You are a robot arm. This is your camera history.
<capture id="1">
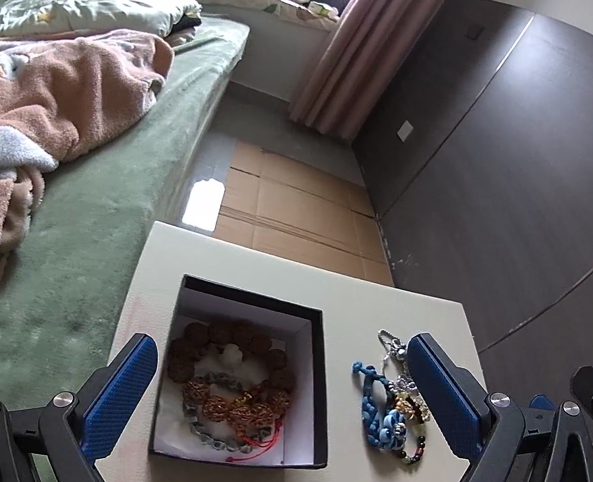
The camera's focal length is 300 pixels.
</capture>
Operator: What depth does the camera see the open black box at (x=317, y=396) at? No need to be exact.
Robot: 18 cm
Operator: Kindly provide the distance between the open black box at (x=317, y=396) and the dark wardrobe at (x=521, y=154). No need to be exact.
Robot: 89 cm
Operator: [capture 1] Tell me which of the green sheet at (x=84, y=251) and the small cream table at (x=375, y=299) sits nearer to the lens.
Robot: The green sheet
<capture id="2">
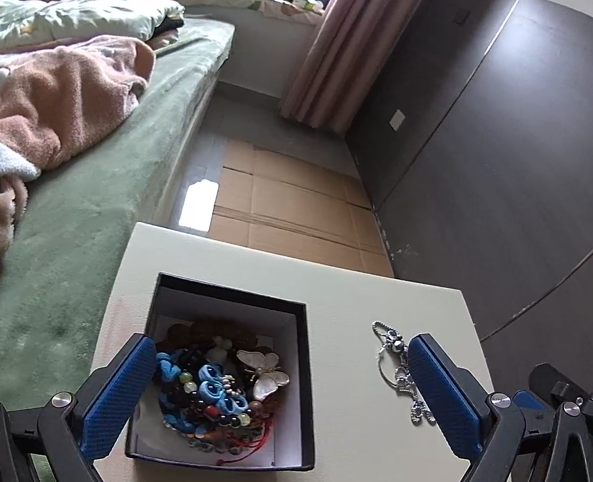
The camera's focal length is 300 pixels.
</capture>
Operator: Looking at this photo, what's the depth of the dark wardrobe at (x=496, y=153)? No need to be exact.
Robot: 72 cm
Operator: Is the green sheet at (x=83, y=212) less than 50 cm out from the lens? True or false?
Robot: True
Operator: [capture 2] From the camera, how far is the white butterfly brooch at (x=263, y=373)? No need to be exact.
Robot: 19 cm
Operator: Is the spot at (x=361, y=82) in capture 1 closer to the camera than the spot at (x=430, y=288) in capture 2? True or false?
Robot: False
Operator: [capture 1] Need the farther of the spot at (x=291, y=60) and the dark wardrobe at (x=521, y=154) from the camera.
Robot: The spot at (x=291, y=60)
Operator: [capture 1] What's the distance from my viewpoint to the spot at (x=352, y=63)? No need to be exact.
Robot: 129 cm
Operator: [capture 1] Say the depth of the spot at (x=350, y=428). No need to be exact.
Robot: 22 cm
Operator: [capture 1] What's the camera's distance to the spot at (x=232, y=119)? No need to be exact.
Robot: 137 cm
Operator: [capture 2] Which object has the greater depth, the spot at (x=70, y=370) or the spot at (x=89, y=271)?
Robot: The spot at (x=89, y=271)
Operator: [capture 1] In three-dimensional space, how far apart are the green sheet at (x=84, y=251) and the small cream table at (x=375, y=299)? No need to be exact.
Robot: 31 cm
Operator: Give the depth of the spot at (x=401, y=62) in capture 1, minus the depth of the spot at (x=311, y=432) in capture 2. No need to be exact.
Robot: 118 cm
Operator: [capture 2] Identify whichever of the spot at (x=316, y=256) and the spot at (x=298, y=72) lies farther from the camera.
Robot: The spot at (x=298, y=72)
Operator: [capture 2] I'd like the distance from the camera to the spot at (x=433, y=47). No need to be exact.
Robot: 103 cm
